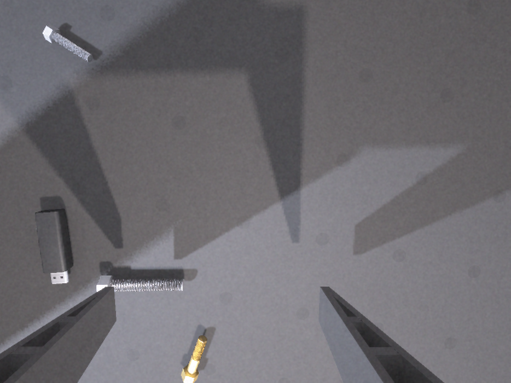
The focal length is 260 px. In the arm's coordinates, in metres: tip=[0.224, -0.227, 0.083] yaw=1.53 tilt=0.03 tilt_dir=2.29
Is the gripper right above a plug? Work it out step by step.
Plug: pixel (55, 244)
Where the gripper would land: (220, 273)
Error right in the image ~ -0.081 m
Error up in the image ~ 0.020 m
Image right, in the arm's axes = (cos(yaw), sin(yaw)) = (cos(1.53), sin(1.53)) = (0.041, 0.999)
Image up, in the arm's axes = (-sin(yaw), cos(yaw)) = (-0.999, 0.041)
Move = error right * image right + error up * image up = -0.081 * (0.041, 0.999) + 0.020 * (-0.999, 0.041) = (-0.023, -0.080) m
Goal = tip + move = (0.224, -0.227) + (-0.023, -0.080) = (0.201, -0.307) m
Distance to move = sqrt((-0.023)**2 + (-0.080)**2) = 0.083 m
Lined up (within 0.02 m)? 0.083 >= 0.02, so no
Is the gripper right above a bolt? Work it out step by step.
Bolt: pixel (140, 284)
Where the gripper would land: (220, 273)
Error right in the image ~ -0.040 m
Error up in the image ~ -0.003 m
Image right, in the arm's axes = (cos(yaw), sin(yaw)) = (cos(1.53), sin(1.53)) = (0.041, 0.999)
Image up, in the arm's axes = (-sin(yaw), cos(yaw)) = (-0.999, 0.041)
Move = error right * image right + error up * image up = -0.040 * (0.041, 0.999) + (-0.003) * (-0.999, 0.041) = (0.001, -0.040) m
Goal = tip + move = (0.224, -0.227) + (0.001, -0.040) = (0.225, -0.267) m
Distance to move = sqrt(0.001**2 + (-0.040)**2) = 0.040 m
Lined up (within 0.02 m)? 0.040 >= 0.02, so no
